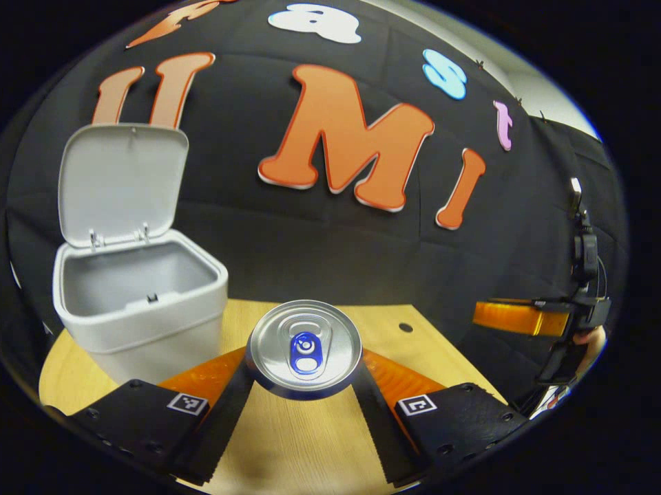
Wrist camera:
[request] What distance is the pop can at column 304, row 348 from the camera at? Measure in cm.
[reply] 10 cm
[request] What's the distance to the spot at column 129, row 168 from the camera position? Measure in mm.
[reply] 202 mm
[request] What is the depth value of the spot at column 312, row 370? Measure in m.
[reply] 0.10 m
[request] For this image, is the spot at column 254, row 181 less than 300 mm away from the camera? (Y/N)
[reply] N
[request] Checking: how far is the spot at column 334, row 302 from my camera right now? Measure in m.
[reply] 0.71 m
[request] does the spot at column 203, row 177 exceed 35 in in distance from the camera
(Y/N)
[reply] N
